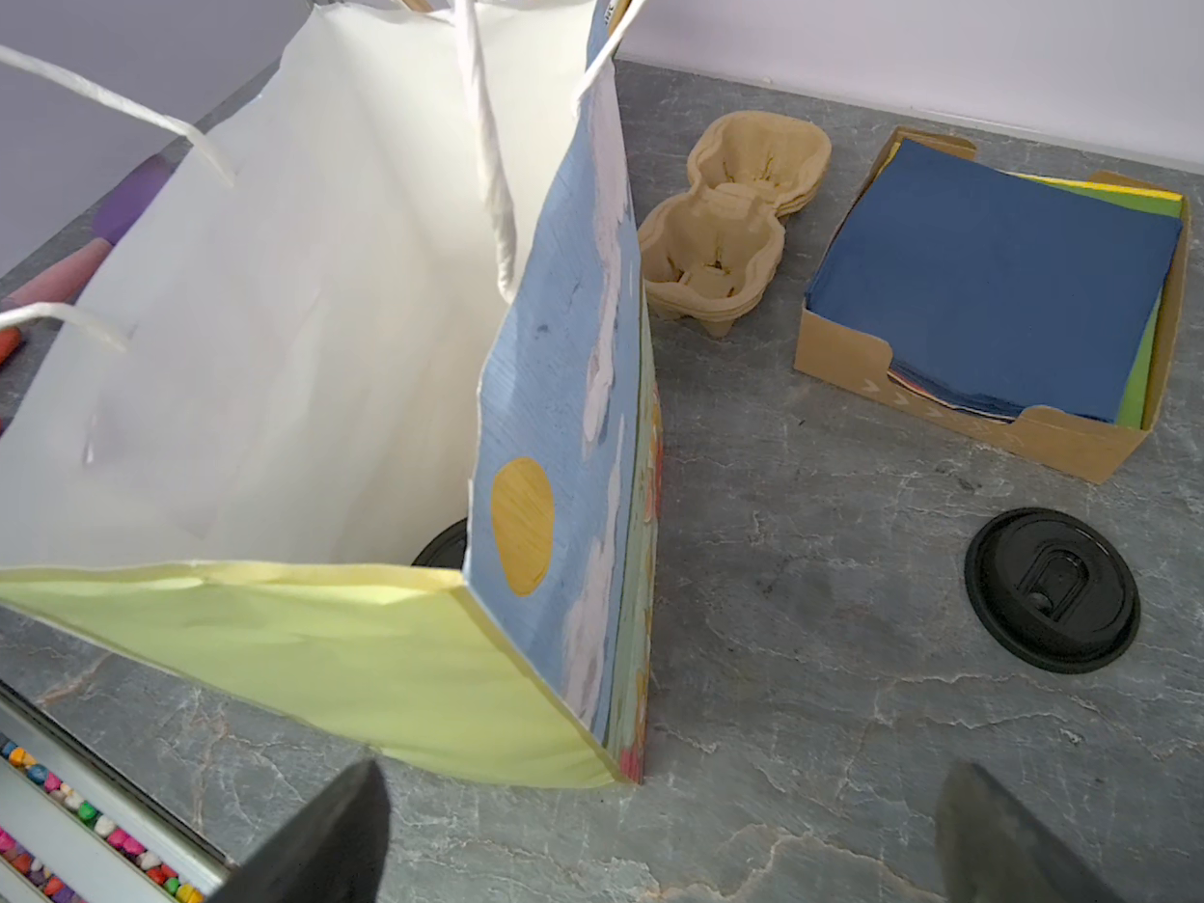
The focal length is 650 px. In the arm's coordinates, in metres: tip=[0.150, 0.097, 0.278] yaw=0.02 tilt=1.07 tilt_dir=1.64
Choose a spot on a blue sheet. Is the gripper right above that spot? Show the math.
Blue sheet: at (1006, 277)
Where the gripper would land: (702, 878)
Error right in the picture ≈ 0.220 m
Error up in the picture ≈ 0.317 m
Picture right, in the arm's axes = (cos(yaw), sin(yaw)) = (cos(0.02), sin(0.02)) = (1.000, 0.020)
Picture up, in the arm's axes = (-sin(yaw), cos(yaw)) = (-0.020, 1.000)
Move = error right * picture right + error up * picture up = 0.220 * (1.000, 0.020) + 0.317 * (-0.020, 1.000) = (0.214, 0.321) m
New position = tip + move = (0.150, 0.097) + (0.214, 0.321) = (0.364, 0.418) m
Length of the move = sqrt(0.214^2 + 0.321^2) = 0.386 m
Lined up (within 0.02 m)? 0.386 >= 0.02, so no
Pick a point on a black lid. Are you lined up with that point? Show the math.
Black lid: at (1051, 587)
Where the gripper would land: (702, 878)
Error right in the picture ≈ 0.199 m
Error up in the picture ≈ 0.125 m
Picture right, in the arm's axes = (cos(yaw), sin(yaw)) = (cos(0.02), sin(0.02)) = (1.000, 0.020)
Picture up, in the arm's axes = (-sin(yaw), cos(yaw)) = (-0.020, 1.000)
Move = error right * picture right + error up * picture up = 0.199 * (1.000, 0.020) + 0.125 * (-0.020, 1.000) = (0.197, 0.129) m
New position = tip + move = (0.150, 0.097) + (0.197, 0.129) = (0.347, 0.226) m
Length of the move = sqrt(0.197^2 + 0.129^2) = 0.235 m
Lined up (within 0.02 m)? 0.235 >= 0.02, so no
